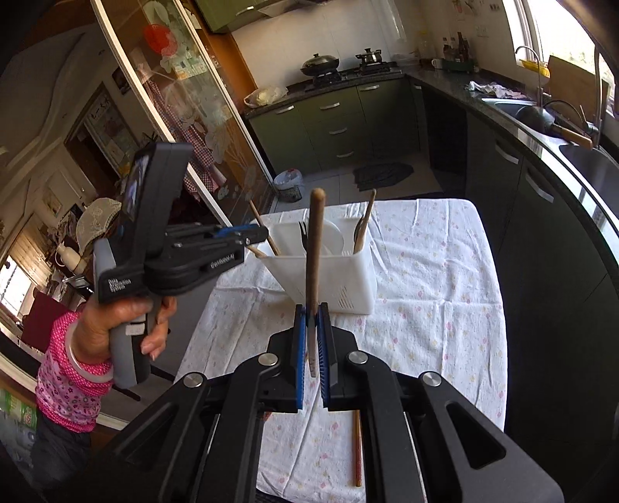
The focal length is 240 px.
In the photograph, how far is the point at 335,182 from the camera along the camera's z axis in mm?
1962

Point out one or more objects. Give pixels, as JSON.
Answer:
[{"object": "glass sliding door", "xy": [185, 115]}, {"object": "brown chopstick", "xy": [314, 248]}]

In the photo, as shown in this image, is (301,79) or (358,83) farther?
(301,79)

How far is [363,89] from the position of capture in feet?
4.513

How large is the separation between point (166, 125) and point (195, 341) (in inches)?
41.58

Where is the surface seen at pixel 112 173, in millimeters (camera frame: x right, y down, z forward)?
(-3086, -1298, 2669)

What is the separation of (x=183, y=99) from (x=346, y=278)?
138.5 centimetres

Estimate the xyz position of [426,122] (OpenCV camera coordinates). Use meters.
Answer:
(0.791, -0.879, 1.259)

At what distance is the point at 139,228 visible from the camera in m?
0.122

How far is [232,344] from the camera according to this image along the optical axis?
1.375 feet

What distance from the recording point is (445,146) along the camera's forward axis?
1076 mm

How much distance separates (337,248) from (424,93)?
138.9 centimetres

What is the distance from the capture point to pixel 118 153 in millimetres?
2428

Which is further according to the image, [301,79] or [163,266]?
[301,79]

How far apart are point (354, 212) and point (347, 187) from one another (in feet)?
4.629

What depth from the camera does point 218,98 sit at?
52.52 inches

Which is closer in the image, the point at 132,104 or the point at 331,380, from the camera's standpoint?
the point at 331,380

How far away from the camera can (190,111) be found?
1.075 metres
